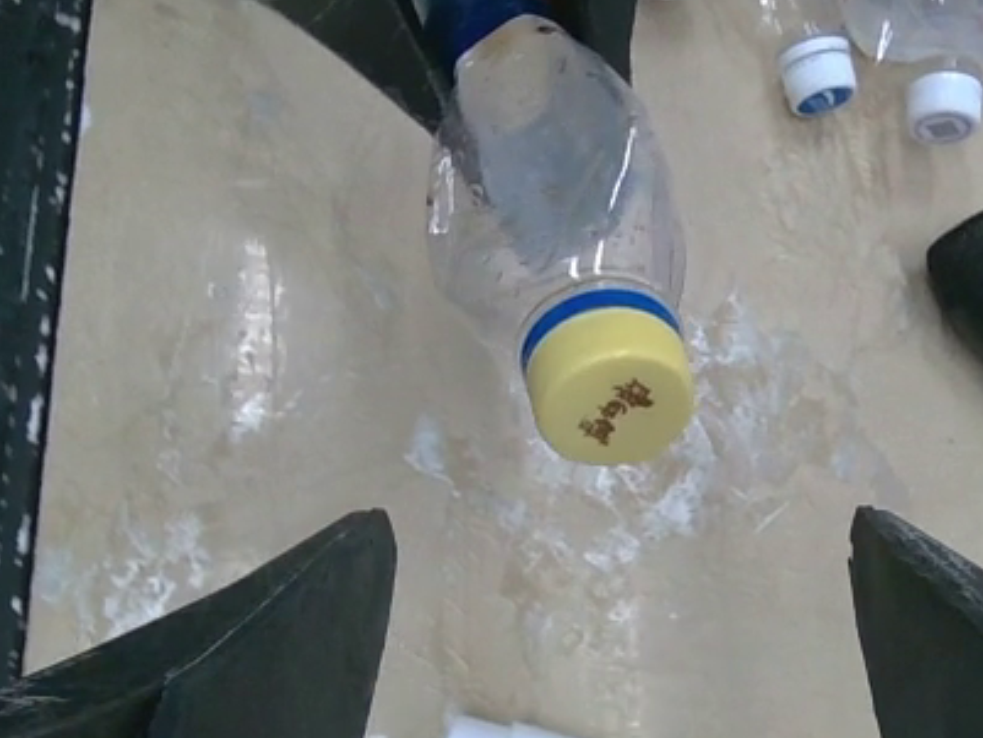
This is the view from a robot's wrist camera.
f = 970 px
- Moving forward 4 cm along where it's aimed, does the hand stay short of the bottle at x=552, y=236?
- yep
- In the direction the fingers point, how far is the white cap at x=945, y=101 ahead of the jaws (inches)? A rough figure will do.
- Estimated 11 in.
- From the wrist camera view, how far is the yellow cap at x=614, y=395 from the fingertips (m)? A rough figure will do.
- The yellow cap at x=614, y=395 is 0.03 m away.
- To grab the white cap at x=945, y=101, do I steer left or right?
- Confirmed: right.
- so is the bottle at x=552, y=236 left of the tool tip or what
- yep
